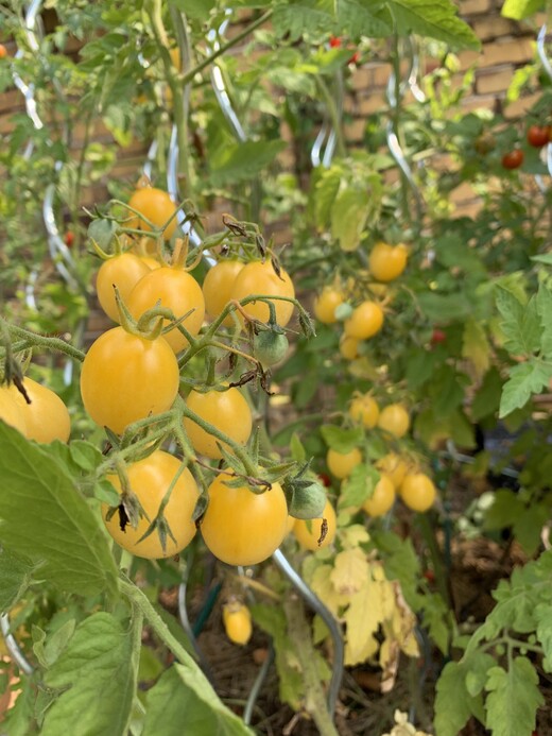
the cluster of yellow tomatoes located at x=365, y=404 maximum length ... 0.16m
width across the ripening tomato located at x=151, y=500 ... 0.03m
d(the yellowing leaf located at x=363, y=623, the ripening tomato located at x=151, y=500) ... 0.25m
the large green leaf located at x=95, y=679 width, estimated ... 0.04m
depth at the ripening tomato located at x=151, y=500 ... 0.29m
